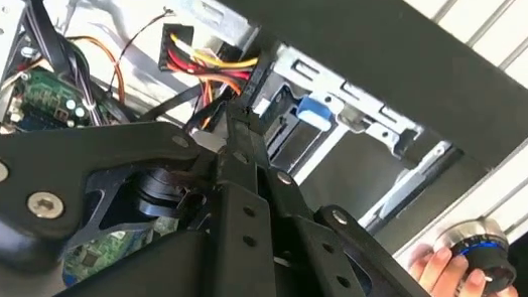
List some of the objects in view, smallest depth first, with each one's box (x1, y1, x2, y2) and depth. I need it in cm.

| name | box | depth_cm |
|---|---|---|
| blue plastic latch | [296, 97, 333, 131] | 18.7 |
| silver metal bracket | [273, 45, 422, 152] | 19.8 |
| green circuit board | [3, 67, 91, 132] | 34.9 |
| green circuit board | [63, 231, 150, 284] | 45.4 |

